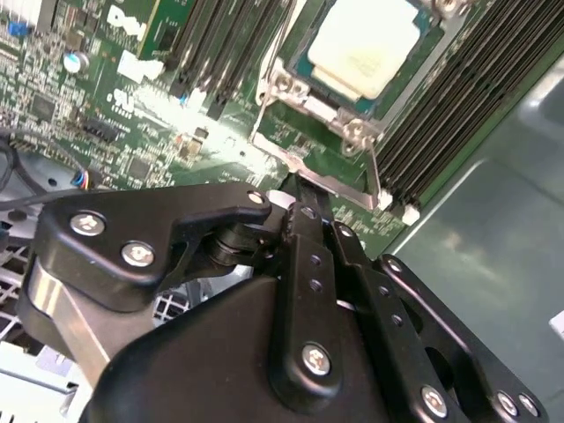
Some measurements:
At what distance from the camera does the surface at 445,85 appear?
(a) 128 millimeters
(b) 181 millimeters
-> b
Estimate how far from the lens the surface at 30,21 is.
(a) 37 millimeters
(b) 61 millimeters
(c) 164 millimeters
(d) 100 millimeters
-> c
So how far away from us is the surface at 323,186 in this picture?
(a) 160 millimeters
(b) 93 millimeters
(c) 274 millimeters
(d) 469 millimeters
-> a
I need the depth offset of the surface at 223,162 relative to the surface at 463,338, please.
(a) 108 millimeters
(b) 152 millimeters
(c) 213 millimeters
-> a
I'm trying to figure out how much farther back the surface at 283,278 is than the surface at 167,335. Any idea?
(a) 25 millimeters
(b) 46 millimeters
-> a
